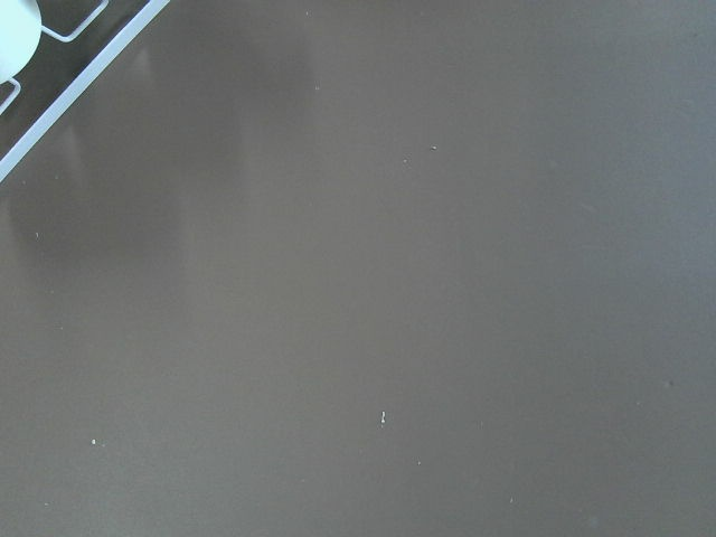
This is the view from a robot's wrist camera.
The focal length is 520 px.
Operator: what's the real distance the spot at (x=642, y=321) to the spot at (x=171, y=185)
Robot: about 34.5 centimeters
Operator: What distance is the spot at (x=623, y=495) from the camera at?
Robot: about 36.7 centimeters
Operator: distance from camera to the spot at (x=186, y=163)?
Robot: about 36.7 centimeters
Operator: How far is the spot at (x=592, y=302) away from the spot at (x=623, y=495)?
Robot: about 13.8 centimeters
Operator: Say the depth of the spot at (x=480, y=508).
Robot: about 36.8 centimeters
Operator: Checking: how far is the spot at (x=272, y=258) from my camera right now?
Robot: about 36.7 centimeters
Operator: What's the depth to the spot at (x=171, y=185)?
Robot: about 36.7 centimeters
Operator: What is the depth value of the spot at (x=642, y=321)?
Robot: about 36.4 centimeters
